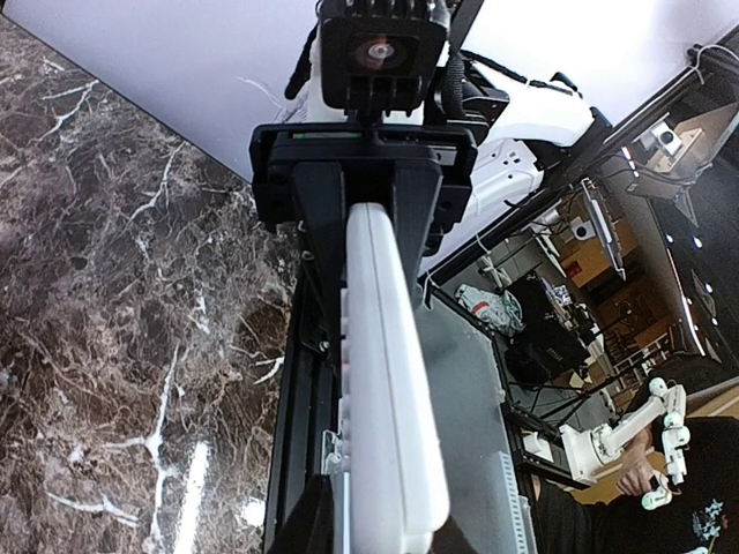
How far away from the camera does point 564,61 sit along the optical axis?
1.664 ft

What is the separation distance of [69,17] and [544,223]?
3.036 ft

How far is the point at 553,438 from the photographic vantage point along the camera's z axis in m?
0.828

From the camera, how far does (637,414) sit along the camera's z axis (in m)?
0.745

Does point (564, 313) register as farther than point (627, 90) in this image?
Yes

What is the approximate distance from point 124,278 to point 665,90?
2.809ft

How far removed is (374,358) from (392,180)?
0.087m

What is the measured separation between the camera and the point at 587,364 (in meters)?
3.847

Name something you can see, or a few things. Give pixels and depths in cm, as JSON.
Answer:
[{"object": "remote", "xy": [387, 381], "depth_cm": 7.7}]

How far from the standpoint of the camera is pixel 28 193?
29.0 centimetres

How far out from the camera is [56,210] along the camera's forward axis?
1.012ft

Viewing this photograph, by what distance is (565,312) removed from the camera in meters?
3.413

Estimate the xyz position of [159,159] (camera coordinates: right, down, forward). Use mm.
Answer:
(-263, -156, 461)

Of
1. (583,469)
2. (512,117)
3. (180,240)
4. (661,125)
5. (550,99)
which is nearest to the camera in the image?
(512,117)

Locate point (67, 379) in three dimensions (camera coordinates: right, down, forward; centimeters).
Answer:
(-22.8, 7.9, 24.5)

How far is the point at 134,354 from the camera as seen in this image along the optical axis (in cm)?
30.3

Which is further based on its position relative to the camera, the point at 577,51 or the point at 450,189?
the point at 577,51

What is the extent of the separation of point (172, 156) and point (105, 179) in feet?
0.407
